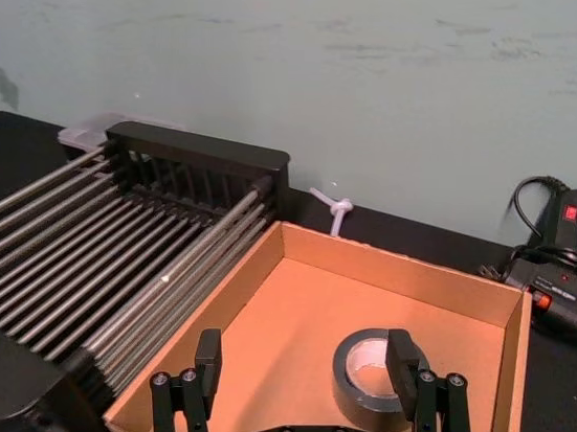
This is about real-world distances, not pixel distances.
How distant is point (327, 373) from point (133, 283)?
0.18 metres

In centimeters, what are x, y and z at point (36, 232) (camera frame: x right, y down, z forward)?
(-23.8, 1.6, 38.7)

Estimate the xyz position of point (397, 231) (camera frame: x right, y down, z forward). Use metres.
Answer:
(0.107, 0.015, 0.403)

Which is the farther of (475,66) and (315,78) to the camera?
(315,78)

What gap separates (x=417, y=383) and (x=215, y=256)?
18.1 cm

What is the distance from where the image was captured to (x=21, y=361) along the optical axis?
203mm

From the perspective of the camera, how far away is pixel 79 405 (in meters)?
0.21

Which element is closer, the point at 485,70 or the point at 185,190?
the point at 485,70

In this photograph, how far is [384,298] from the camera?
13.13 inches

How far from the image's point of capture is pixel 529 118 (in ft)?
1.04

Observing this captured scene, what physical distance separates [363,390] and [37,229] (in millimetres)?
329

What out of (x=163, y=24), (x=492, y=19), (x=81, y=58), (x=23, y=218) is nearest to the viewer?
(x=492, y=19)

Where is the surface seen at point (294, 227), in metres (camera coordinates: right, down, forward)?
(0.005, 0.010, 0.357)

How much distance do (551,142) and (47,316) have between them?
41.9 centimetres

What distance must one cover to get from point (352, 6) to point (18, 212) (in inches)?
13.37

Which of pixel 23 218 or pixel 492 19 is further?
pixel 23 218

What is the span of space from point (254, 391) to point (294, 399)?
27 millimetres

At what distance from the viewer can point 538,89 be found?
0.996 feet

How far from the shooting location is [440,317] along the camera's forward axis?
0.31 metres

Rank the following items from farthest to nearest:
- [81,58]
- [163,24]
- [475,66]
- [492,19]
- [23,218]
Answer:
[81,58]
[163,24]
[23,218]
[475,66]
[492,19]

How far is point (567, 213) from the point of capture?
30.7 centimetres

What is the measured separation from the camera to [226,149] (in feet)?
1.24

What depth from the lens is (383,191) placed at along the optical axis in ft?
1.39
